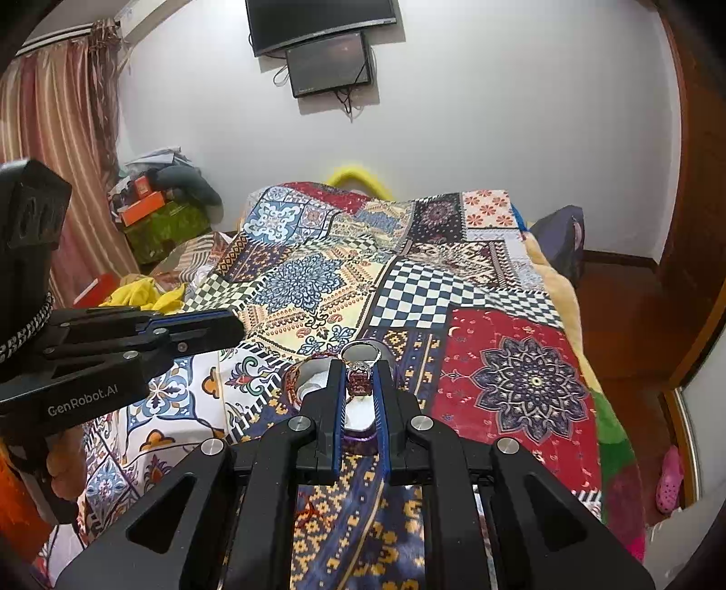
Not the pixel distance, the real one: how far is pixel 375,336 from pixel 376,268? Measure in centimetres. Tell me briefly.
The segment joining pixel 375,336 and pixel 376,268 has a length of 11.9 centimeters.
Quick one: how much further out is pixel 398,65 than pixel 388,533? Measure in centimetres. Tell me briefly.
Relative to pixel 388,533, pixel 398,65 is further back by 81.1 centimeters.
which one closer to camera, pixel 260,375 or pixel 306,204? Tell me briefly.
Of pixel 260,375 and pixel 306,204, the shallower in depth is pixel 260,375.
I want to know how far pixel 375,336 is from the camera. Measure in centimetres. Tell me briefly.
From the lens, pixel 375,336 is about 29.7 centimeters away.
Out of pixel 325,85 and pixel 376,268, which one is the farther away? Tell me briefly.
Of pixel 325,85 and pixel 376,268, the one with the larger depth is pixel 325,85.
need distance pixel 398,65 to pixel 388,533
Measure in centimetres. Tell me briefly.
The estimated distance from pixel 388,533 to pixel 398,65 is 148.3 centimeters.
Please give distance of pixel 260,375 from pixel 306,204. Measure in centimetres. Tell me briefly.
distance from pixel 260,375 to pixel 306,204 is roughly 49.4 centimeters
